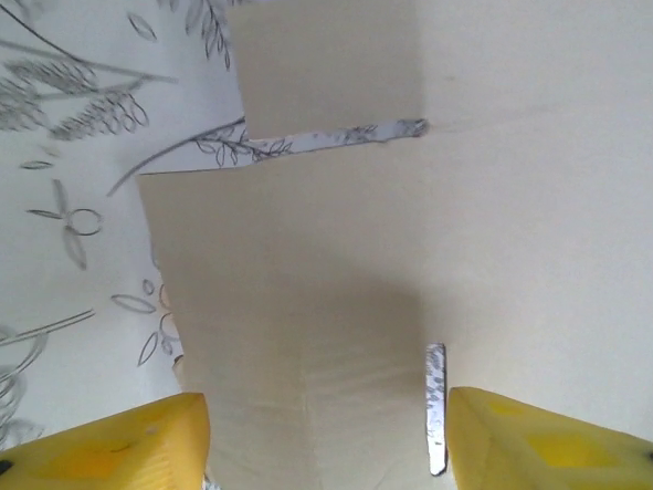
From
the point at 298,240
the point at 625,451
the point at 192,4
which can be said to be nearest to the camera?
the point at 625,451

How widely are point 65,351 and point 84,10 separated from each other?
0.253 feet

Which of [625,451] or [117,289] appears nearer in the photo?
[625,451]

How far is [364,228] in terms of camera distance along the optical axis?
11.7 centimetres

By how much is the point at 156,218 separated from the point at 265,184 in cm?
2.8

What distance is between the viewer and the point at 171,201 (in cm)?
10.4

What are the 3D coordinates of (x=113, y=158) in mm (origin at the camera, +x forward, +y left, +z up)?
(95, 48, 19)

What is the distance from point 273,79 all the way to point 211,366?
79 mm

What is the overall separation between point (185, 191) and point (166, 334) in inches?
1.58

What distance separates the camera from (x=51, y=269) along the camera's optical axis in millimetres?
97

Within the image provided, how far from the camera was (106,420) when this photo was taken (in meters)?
0.08

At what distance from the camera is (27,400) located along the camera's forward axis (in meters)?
0.10

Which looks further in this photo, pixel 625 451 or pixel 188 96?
pixel 188 96

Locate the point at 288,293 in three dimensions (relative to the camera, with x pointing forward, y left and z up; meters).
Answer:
(0.117, 0.010, -0.013)

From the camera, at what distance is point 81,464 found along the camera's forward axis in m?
0.07

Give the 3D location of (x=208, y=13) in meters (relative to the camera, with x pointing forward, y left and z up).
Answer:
(0.095, 0.026, 0.051)

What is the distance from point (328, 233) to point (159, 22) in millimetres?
62

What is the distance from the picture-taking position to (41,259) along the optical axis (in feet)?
0.31

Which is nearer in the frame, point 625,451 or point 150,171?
point 625,451

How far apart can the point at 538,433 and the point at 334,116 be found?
83mm

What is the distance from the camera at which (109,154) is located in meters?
0.10

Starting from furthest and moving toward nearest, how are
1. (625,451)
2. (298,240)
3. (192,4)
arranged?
(298,240), (192,4), (625,451)

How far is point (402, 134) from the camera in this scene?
0.12 metres
